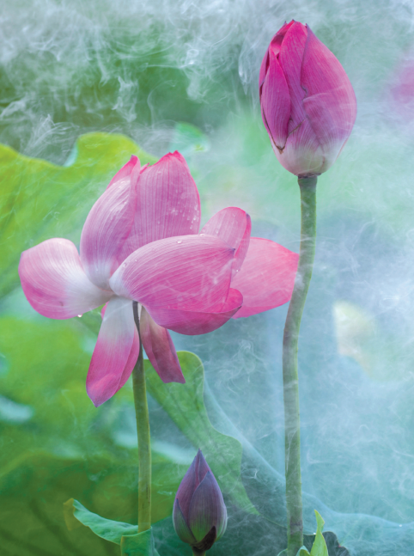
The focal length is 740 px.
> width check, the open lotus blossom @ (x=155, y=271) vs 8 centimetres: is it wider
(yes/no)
yes
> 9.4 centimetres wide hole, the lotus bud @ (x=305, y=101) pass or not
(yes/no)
yes
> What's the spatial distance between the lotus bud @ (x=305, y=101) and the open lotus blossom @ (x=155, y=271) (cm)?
Roughly 16.0 centimetres.
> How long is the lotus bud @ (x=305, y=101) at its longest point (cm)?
Best guess, 11.1 centimetres.
